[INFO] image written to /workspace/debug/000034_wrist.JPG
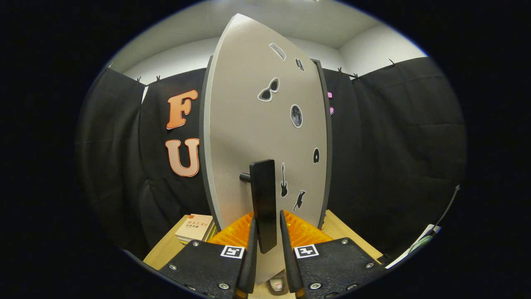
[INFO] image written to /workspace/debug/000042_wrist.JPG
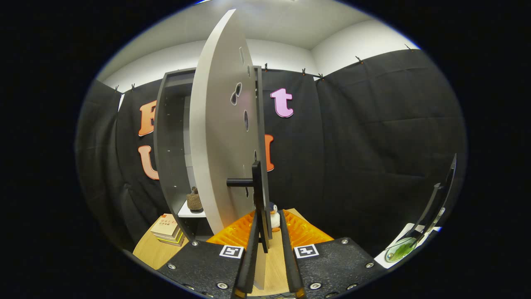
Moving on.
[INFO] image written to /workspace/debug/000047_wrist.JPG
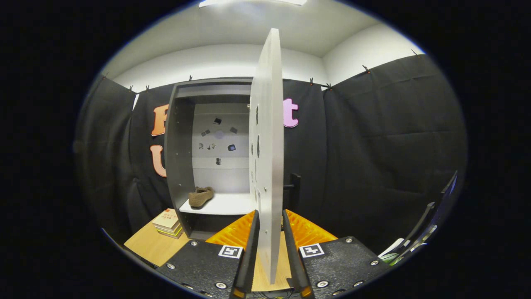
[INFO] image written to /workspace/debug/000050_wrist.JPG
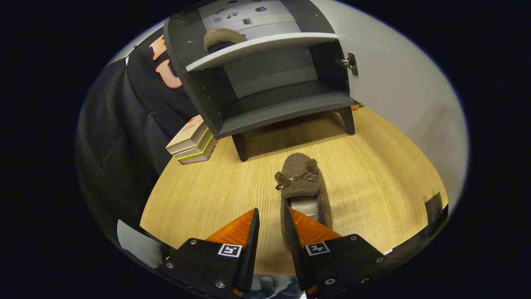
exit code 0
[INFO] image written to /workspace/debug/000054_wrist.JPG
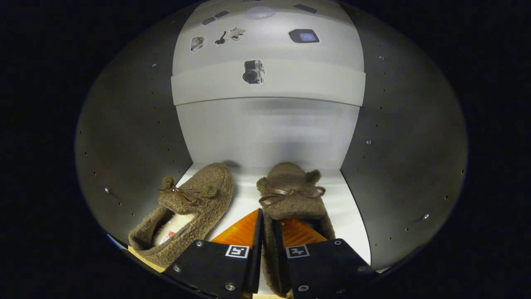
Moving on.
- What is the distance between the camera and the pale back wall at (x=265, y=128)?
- 0.220 m.
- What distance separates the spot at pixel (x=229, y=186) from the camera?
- 0.188 m.
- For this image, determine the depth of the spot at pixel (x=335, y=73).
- 0.153 m.
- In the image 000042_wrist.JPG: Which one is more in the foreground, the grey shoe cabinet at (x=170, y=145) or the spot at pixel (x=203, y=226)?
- The grey shoe cabinet at (x=170, y=145).
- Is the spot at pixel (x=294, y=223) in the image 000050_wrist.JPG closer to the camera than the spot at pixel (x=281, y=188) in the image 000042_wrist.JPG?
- Yes.
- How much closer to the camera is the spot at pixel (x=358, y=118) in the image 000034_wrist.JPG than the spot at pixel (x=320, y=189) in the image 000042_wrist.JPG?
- 0.197 m.
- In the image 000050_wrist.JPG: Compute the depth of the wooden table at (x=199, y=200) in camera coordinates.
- 0.298 m.
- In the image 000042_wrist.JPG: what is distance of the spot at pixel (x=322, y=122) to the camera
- 1.122 m.
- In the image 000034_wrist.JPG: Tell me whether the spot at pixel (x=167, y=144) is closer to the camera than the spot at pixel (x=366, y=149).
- Yes.
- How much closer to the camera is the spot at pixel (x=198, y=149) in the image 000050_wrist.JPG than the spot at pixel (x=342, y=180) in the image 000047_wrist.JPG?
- 0.621 m.
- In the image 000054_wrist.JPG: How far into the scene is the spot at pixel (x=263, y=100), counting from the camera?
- 0.193 m.
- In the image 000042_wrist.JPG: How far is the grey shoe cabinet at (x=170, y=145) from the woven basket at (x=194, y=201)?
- 0.263 m.
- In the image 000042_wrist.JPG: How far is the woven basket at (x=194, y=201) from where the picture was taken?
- 0.397 m.
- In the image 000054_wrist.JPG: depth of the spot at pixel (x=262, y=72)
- 0.166 m.
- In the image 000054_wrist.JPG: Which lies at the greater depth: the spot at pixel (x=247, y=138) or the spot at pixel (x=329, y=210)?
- The spot at pixel (x=247, y=138).
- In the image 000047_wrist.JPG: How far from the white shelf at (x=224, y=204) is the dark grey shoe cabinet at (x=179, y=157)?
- 0.321 m.
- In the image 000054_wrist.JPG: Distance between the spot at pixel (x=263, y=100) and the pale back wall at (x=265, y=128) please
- 0.054 m.
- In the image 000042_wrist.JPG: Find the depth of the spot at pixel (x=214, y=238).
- 0.078 m.
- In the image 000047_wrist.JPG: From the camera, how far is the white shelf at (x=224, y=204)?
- 0.559 m.
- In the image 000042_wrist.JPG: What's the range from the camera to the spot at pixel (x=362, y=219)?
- 0.773 m.
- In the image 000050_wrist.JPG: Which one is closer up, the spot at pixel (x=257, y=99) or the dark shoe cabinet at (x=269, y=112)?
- The dark shoe cabinet at (x=269, y=112).
